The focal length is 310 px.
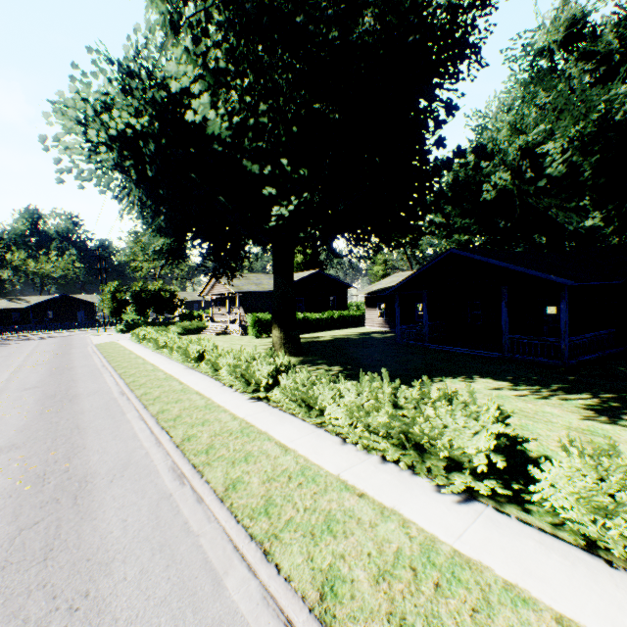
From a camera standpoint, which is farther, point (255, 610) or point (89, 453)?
point (89, 453)

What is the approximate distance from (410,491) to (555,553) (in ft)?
6.42

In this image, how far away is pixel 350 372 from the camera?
14.2 metres

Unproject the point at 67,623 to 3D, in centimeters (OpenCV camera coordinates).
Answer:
(-271, 341, 345)

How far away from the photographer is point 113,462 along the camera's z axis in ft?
23.0

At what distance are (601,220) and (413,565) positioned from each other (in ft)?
106

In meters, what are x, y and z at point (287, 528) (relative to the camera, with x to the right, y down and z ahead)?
(-0.38, 3.14, 4.57)

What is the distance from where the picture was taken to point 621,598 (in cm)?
333

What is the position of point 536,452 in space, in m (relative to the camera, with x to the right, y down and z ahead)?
(4.67, 2.90, 6.56)

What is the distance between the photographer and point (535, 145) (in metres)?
26.8

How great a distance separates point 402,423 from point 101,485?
599 cm

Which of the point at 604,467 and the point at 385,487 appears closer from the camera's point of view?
the point at 604,467

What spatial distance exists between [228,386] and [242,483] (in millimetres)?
7065

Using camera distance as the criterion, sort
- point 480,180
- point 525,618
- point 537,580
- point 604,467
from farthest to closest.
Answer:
1. point 480,180
2. point 604,467
3. point 537,580
4. point 525,618

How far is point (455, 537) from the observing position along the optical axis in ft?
14.0

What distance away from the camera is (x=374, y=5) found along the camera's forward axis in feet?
34.2

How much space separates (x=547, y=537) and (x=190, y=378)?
1321 centimetres

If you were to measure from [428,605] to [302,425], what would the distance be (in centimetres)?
517

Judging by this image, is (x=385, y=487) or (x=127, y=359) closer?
(x=385, y=487)

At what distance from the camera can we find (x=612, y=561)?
12.4ft

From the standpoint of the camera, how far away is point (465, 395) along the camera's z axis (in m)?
10.4

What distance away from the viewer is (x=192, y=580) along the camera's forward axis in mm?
3924

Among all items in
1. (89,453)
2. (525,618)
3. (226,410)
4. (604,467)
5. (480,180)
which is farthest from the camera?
(480,180)
